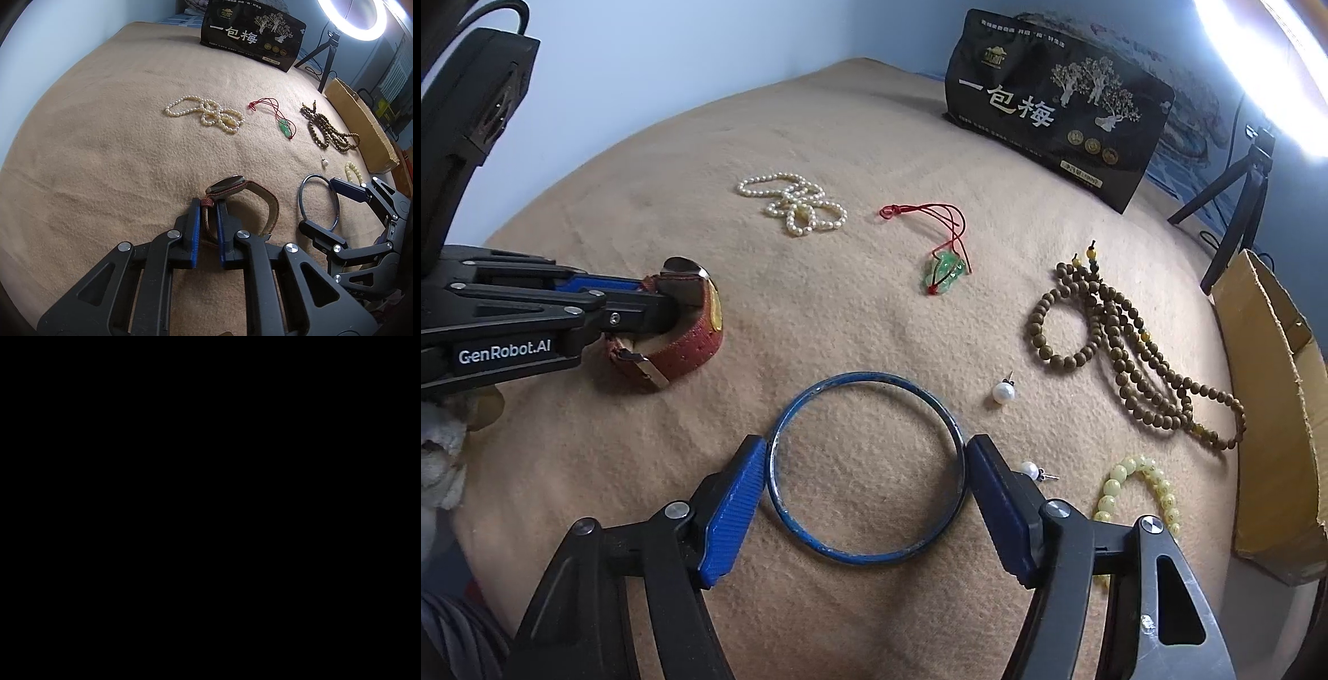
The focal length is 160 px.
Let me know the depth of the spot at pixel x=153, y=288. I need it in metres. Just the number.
0.041
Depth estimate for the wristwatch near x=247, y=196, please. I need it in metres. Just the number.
0.132
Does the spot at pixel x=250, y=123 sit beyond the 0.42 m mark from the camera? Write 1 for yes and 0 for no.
0
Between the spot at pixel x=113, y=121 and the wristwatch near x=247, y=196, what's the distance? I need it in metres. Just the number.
0.150
